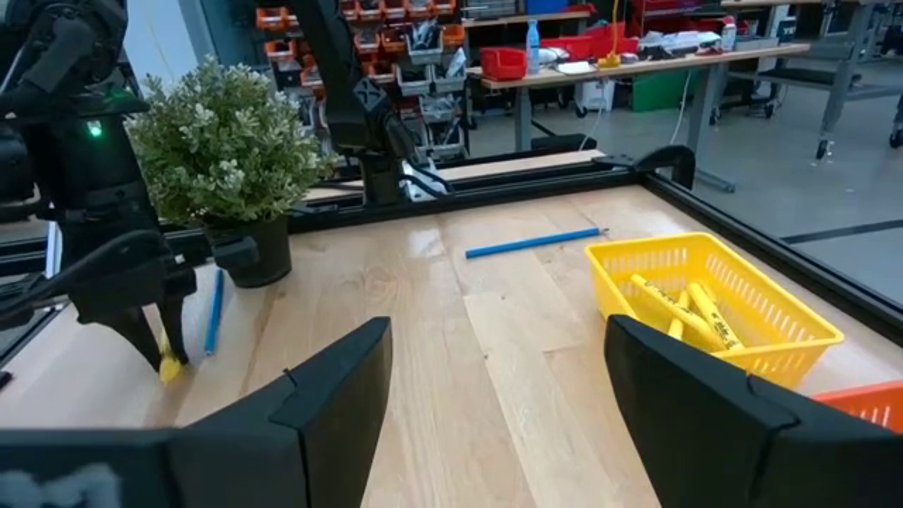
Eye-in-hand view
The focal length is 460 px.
Compared with the blue pencil near (574,234), is the plant pot near (256,275) on the right or the left in the picture? Format: JSON
=> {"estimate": "left"}
Looking at the image, are the gripper's fingertips to the left or to the right of the yellow pen near (713,316)? Format: JSON
=> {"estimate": "left"}
Which way does the blue pencil near (574,234) have to go in the picture to reach the yellow pen near (713,316)? Up or down? Format: JSON
=> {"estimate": "down"}
Is the yellow pen near (713,316) supposed to come closer to the camera or go farther from the camera to get to the blue pencil near (574,234)? Format: JSON
=> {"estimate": "farther"}
If the gripper travels 50 centimetres the way it's pointing, do its fingertips pass the point level with the plant pot near (256,275)? Format: JSON
=> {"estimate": true}
